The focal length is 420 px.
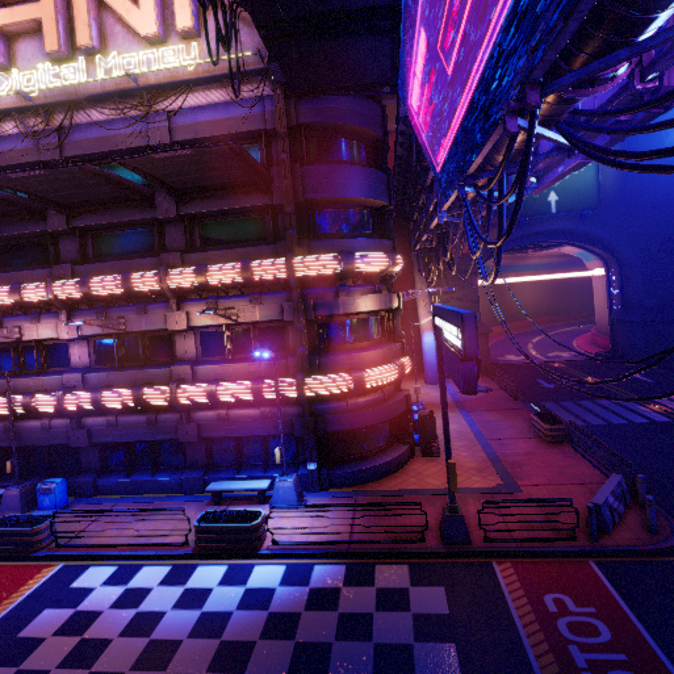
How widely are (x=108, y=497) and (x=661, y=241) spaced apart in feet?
141

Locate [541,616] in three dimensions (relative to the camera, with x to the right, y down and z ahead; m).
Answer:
(4.83, 6.54, 10.52)

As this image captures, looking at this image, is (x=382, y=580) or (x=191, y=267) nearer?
(x=382, y=580)

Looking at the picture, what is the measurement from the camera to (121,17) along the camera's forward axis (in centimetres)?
1482

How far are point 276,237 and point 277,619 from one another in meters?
12.8

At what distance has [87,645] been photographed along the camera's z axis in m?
10.8

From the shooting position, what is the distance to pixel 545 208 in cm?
3489

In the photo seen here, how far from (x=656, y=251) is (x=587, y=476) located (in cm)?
2784

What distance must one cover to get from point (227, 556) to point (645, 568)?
11877 millimetres

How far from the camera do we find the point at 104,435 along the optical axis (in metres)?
18.5

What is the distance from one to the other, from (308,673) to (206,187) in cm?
1544

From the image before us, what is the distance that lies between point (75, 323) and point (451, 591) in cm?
1467

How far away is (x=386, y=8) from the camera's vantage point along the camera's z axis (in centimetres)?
1086

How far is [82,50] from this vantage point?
15238 mm

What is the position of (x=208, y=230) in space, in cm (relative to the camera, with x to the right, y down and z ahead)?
(-554, -464, 1773)

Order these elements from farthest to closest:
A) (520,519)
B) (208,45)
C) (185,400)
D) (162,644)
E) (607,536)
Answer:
(185,400) > (520,519) > (607,536) > (162,644) > (208,45)

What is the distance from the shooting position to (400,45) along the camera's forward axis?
1155 cm

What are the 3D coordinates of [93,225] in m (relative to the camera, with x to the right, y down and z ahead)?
(-10.46, -4.87, 17.68)

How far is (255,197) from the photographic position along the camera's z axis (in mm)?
16630

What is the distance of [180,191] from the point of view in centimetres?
1648

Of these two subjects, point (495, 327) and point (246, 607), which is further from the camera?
point (495, 327)

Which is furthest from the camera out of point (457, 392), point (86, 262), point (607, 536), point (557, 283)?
point (557, 283)
